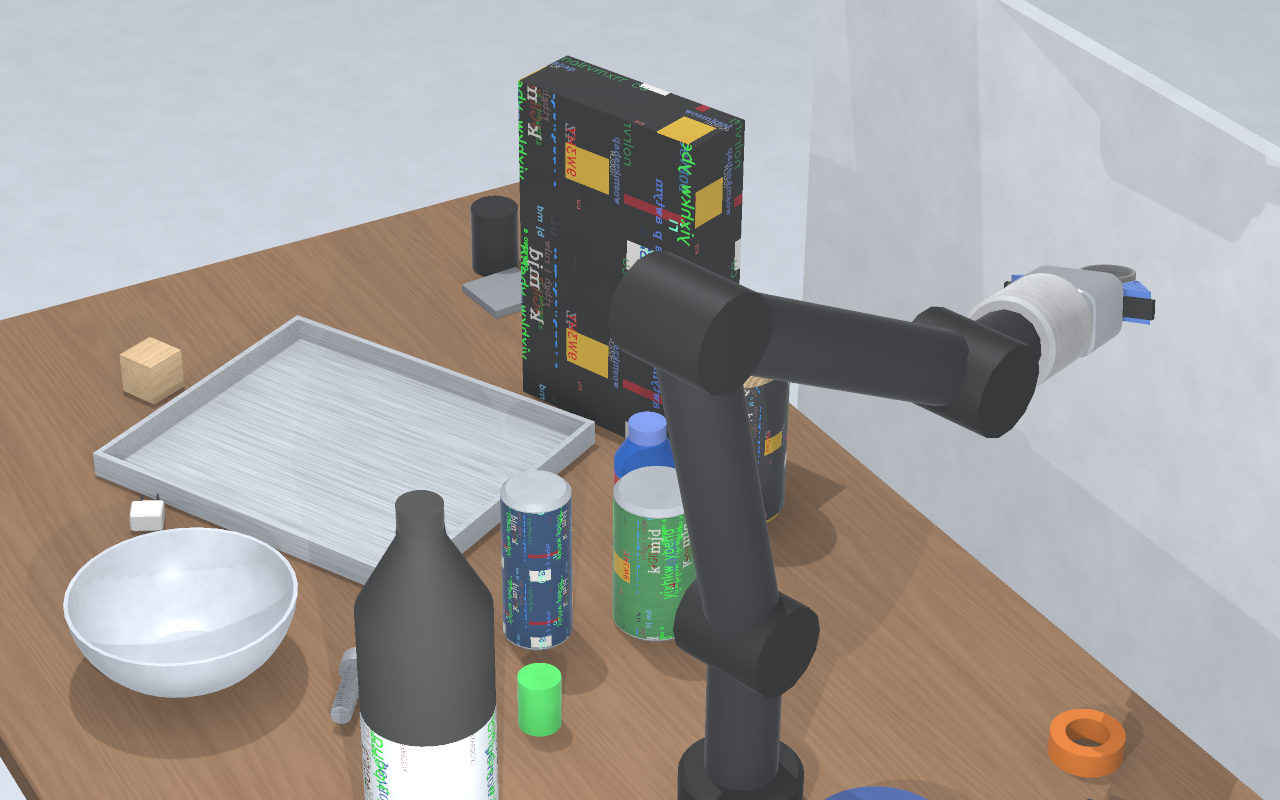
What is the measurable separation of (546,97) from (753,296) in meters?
0.618

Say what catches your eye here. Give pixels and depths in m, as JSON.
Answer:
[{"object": "box", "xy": [607, 212], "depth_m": 2.174}]

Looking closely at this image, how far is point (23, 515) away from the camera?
2172 millimetres

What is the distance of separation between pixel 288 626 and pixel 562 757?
22.7 cm

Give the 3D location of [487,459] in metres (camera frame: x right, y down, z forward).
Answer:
(-0.127, 0.050, 2.242)

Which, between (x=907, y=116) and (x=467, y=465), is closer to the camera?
(x=467, y=465)

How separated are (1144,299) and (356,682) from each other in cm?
63.6

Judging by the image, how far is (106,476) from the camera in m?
2.215

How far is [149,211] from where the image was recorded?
4066 mm

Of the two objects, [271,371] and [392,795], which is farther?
[271,371]

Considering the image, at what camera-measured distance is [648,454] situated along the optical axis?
209.3 centimetres

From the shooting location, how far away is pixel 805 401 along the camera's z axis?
3.022 m

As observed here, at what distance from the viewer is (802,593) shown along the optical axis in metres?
2.093

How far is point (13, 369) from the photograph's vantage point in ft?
7.746

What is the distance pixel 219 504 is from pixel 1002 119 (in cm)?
86.4

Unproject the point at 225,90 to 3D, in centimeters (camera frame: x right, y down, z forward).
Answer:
(-68.3, -51.0, 442.0)

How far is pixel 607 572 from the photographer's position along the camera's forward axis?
2114mm

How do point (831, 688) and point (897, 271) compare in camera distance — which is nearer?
point (831, 688)
